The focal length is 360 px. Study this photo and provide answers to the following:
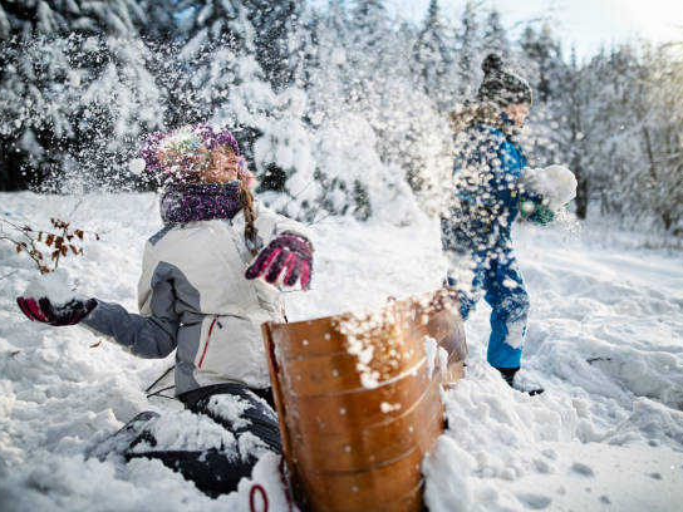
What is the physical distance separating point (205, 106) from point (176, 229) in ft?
13.0

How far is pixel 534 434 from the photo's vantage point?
1.75 metres

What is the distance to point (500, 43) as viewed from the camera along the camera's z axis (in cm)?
1744

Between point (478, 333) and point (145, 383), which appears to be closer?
point (145, 383)

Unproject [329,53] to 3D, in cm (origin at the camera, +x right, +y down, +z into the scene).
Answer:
(-25, -435, 771)

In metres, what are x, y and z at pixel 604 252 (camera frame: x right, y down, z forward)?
(6.59, -0.08, 8.79)

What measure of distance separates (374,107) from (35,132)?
7539 mm

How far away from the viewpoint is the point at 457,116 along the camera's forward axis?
2609mm

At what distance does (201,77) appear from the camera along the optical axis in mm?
5608

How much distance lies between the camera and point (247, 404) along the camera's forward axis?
1.64 m

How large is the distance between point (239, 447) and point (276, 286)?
30.9 inches

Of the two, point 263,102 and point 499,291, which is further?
point 263,102

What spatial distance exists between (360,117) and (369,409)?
8.32 m

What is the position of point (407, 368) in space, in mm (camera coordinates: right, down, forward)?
(208, 354, 1122)

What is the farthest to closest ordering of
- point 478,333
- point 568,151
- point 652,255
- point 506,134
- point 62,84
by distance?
point 568,151 → point 652,255 → point 62,84 → point 478,333 → point 506,134

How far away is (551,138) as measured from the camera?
18564 mm

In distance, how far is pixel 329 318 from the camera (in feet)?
3.28

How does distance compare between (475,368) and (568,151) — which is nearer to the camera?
(475,368)

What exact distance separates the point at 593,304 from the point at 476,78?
1376 centimetres

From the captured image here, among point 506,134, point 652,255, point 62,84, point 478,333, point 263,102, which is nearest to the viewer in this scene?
point 506,134

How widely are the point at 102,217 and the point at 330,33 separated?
6.76m

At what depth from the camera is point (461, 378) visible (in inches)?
83.0

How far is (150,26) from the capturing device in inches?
316
